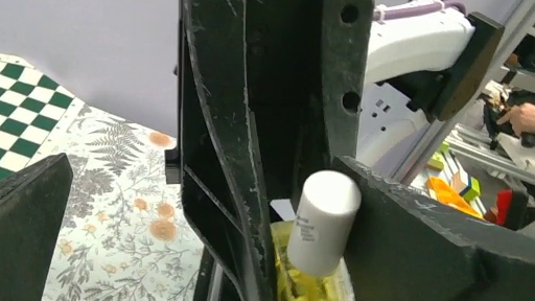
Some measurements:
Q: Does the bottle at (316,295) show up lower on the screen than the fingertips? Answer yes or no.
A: Yes
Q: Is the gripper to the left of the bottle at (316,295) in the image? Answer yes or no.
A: Yes
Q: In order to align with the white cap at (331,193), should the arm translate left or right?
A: Right
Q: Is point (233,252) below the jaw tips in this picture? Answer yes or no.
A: Yes
